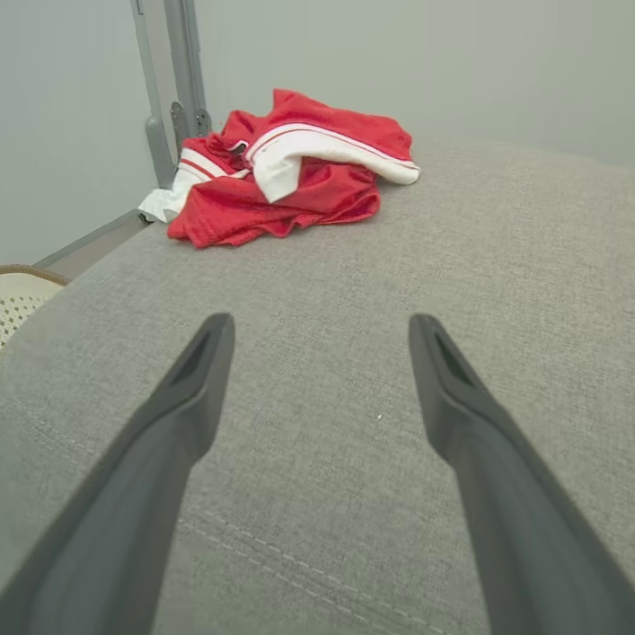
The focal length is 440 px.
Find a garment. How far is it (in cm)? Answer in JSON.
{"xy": [277, 175], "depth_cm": 29.1}
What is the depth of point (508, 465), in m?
0.07
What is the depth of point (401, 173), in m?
0.36
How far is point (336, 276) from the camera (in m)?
0.28
